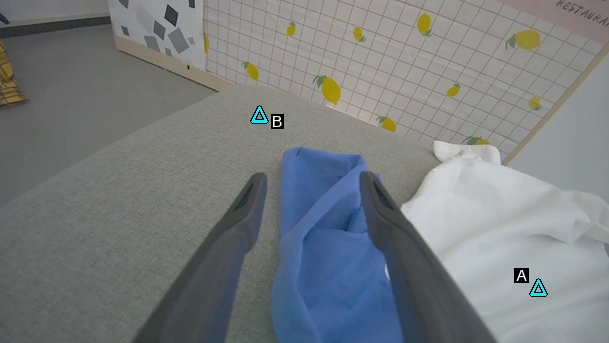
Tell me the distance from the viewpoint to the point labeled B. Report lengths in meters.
About 0.325 metres
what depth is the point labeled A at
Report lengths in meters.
About 0.201 metres
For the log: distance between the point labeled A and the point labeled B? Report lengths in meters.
About 0.346 metres
